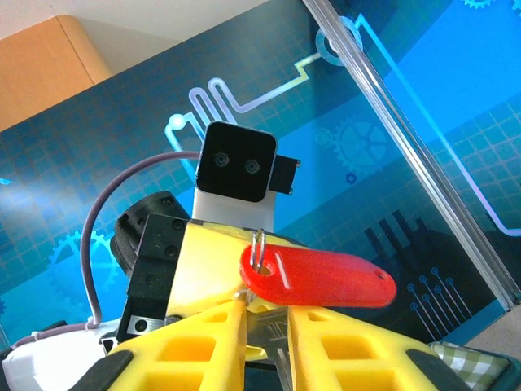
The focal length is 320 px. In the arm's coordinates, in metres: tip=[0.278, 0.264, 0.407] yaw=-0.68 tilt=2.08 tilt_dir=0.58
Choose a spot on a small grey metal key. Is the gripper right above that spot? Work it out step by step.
Small grey metal key: at (273, 330)
Going straight down, the gripper lands at: (266, 317)
Error right in the picture ≈ -0.001 m
Error up in the picture ≈ 0.013 m (measured in the arm's xy plane; from this camera angle, the point appears below the landing spot)
Picture right, in the arm's axes = (cos(yaw), sin(yaw)) = (cos(-0.68), sin(-0.68)) = (0.778, -0.629)
Picture up, in the arm's axes = (-sin(yaw), cos(yaw)) = (0.629, 0.778)
Move = error right · picture right + error up · picture up = -0.001 · (0.778, -0.629) + 0.013 · (0.629, 0.778) = (0.007, 0.011) m
Goal = tip + move = (0.278, 0.264) + (0.007, 0.011) = (0.285, 0.275) m
Distance to move = √(0.007² + 0.011²) = 0.013 m
Lined up (within 0.02 m)? 0.013 < 0.02, so yes
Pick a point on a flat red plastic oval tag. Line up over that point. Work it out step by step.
Flat red plastic oval tag: at (326, 279)
Going straight down, the gripper lands at: (266, 317)
Error right in the picture ≈ 0.020 m
Error up in the picture ≈ -0.006 m (measured in the arm's xy plane; from this camera angle, the point appears above the landing spot)
Picture right, in the arm's axes = (cos(yaw), sin(yaw)) = (cos(-0.68), sin(-0.68)) = (0.778, -0.629)
Picture up, in the arm's axes = (-sin(yaw), cos(yaw)) = (0.629, 0.778)
Move = error right · picture right + error up · picture up = 0.020 · (0.778, -0.629) + (-0.006) · (0.629, 0.778) = (0.012, -0.017) m
Goal = tip + move = (0.278, 0.264) + (0.012, -0.017) = (0.290, 0.247) m
Distance to move = √(0.012² + (-0.017)²) = 0.021 m
Lined up already (within 0.02 m)? 0.021 ≥ 0.02, so no
